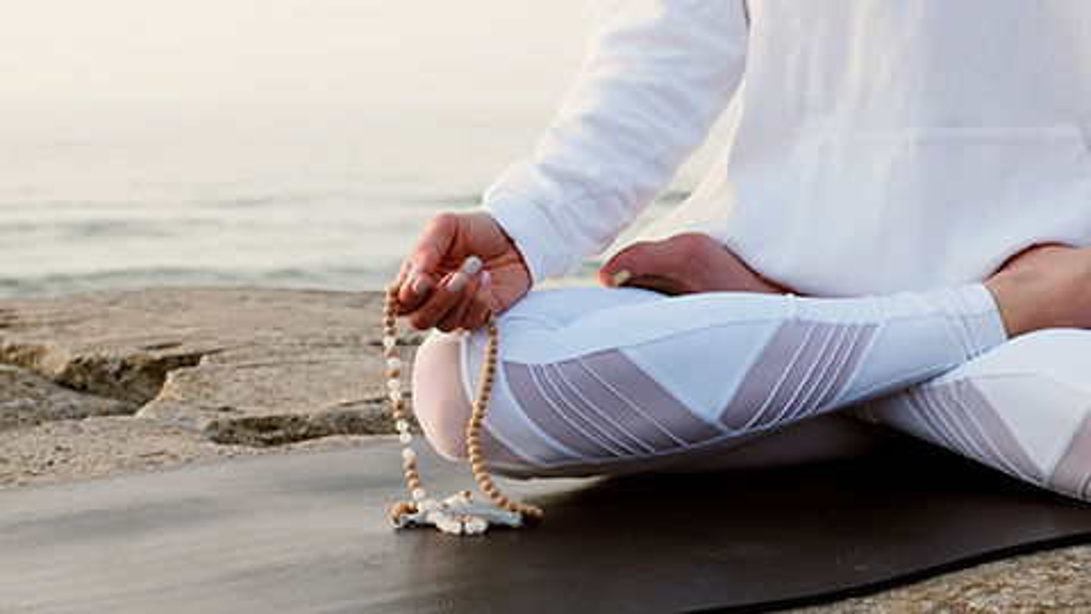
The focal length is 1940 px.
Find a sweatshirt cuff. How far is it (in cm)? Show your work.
Position in the image: (530, 233)
Endpoints: (498, 194), (560, 274)
Span in pixels = √((560 - 498)² + (274 - 194)²) = 101 px
Real span ≈ 7.3 cm
Distance from the camera = focal length · real span / span in pixels = 1940 · 7.3 / 101 = 140.2 cm
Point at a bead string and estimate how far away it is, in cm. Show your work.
Position in the image: (473, 440)
Endpoints: (401, 283), (471, 533)
Span in pixels = √((471 - 401)² + (533 - 283)²) = 260 px
Real span ≈ 17.9 cm
Distance from the camera = focal length · real span / span in pixels = 1940 · 17.9 / 260 = 133.6 cm
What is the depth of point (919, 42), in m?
1.47
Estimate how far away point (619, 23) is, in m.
1.53
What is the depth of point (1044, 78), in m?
1.46
